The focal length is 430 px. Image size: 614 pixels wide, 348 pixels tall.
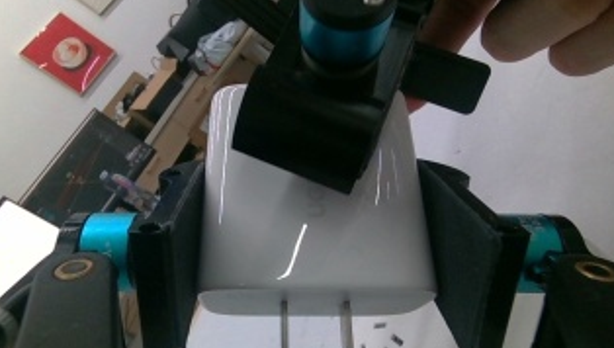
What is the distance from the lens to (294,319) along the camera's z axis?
12.31 inches

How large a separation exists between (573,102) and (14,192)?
308.7cm

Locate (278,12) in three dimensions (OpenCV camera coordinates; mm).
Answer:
(-94, -516, 1374)

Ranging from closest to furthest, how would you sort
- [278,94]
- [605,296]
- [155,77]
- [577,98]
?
[605,296] → [278,94] → [577,98] → [155,77]

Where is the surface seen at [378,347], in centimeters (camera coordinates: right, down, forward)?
(3.1, 7.6, 18.7)

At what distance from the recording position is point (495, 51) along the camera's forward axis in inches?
6.15

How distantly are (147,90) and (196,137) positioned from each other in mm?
432

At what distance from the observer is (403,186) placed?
0.091 m

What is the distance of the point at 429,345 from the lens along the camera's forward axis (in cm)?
16.7

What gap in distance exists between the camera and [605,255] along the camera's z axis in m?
0.168

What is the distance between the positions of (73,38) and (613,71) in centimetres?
336.8

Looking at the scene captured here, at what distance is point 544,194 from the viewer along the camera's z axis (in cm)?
20.6

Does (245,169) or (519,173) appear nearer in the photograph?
(245,169)

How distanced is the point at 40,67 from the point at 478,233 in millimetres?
3357

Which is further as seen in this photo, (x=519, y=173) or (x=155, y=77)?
(x=155, y=77)

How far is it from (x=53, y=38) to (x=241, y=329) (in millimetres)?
3205

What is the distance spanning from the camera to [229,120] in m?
0.099

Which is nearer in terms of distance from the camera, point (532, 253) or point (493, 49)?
point (532, 253)

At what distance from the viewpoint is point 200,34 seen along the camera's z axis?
8.037ft

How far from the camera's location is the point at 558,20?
0.136 m

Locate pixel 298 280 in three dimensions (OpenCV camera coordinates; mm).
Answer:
(-2, 21, 82)

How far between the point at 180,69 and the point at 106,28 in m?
0.869

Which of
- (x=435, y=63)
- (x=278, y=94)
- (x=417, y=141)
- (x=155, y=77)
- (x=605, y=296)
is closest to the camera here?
(x=605, y=296)
